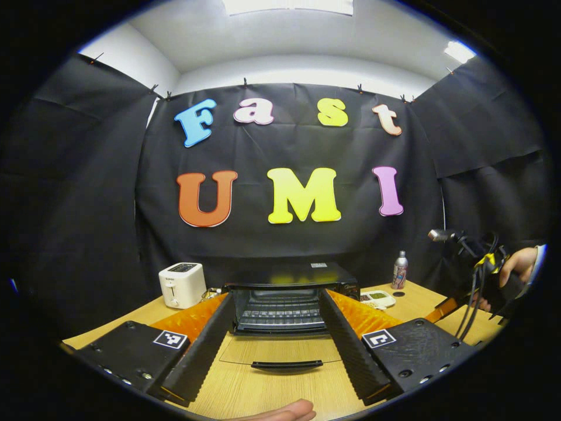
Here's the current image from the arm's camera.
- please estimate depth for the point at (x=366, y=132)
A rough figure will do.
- around 86 centimeters
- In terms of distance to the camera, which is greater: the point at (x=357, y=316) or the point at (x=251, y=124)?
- the point at (x=251, y=124)
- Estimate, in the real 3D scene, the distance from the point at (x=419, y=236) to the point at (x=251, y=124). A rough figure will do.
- around 111 centimeters
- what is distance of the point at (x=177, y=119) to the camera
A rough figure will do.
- around 84 centimeters
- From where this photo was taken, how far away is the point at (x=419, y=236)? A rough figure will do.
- around 79 centimeters
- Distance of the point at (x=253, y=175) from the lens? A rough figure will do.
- around 84 centimeters
